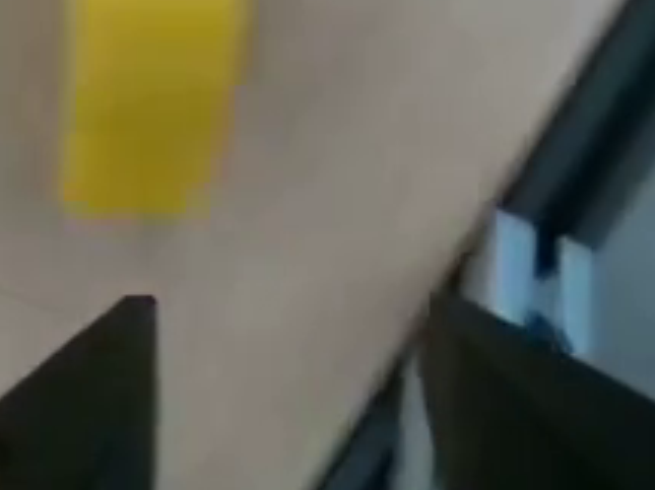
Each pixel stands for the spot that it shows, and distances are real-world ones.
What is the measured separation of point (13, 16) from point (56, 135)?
17mm

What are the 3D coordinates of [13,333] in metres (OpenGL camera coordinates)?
(-0.046, -0.013, -0.141)

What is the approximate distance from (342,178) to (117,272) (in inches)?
1.39

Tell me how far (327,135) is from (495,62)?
0.084 ft

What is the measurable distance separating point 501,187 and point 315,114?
3.2 cm

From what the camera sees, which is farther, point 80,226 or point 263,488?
point 263,488

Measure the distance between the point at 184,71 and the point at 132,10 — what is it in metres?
0.010

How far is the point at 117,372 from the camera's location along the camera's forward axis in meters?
0.084

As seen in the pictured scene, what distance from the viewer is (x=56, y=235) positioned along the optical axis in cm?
13.6

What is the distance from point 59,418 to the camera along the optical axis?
0.075m

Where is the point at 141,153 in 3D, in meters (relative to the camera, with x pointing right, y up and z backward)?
(-0.022, 0.011, -0.114)

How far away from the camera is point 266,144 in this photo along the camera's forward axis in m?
0.137

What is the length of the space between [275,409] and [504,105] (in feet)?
0.194

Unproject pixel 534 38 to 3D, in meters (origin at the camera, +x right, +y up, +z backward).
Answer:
(0.028, 0.029, -0.141)

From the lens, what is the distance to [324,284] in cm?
15.1

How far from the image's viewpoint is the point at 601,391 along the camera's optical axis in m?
0.085

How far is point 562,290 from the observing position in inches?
6.12

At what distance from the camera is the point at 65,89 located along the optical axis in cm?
12.6

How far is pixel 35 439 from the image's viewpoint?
0.071 m
